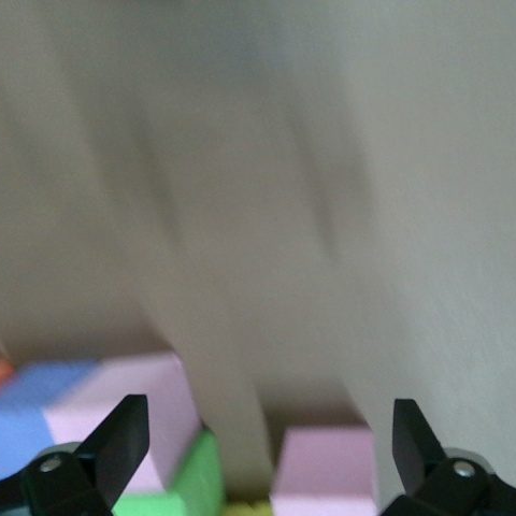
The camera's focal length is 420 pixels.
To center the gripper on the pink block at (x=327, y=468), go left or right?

From what I can see, right.

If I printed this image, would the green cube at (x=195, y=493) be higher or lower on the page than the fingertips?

In the image, the green cube at (x=195, y=493) appears lower than the fingertips.

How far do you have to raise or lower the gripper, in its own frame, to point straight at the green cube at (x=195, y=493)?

The TCP, moving up or down in the gripper's own frame to center on the green cube at (x=195, y=493), needs to go 9.9 cm down.

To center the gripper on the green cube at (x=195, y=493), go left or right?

From what I can see, left.

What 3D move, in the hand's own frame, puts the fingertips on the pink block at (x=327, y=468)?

Move 2.9 cm right, 7.5 cm down and 8.9 cm forward.

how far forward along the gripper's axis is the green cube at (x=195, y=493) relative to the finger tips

About 10.0 cm along the axis.

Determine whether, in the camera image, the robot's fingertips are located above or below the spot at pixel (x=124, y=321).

The robot's fingertips appear below the spot at pixel (x=124, y=321) in the camera image.

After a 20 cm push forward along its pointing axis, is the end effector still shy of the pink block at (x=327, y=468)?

No

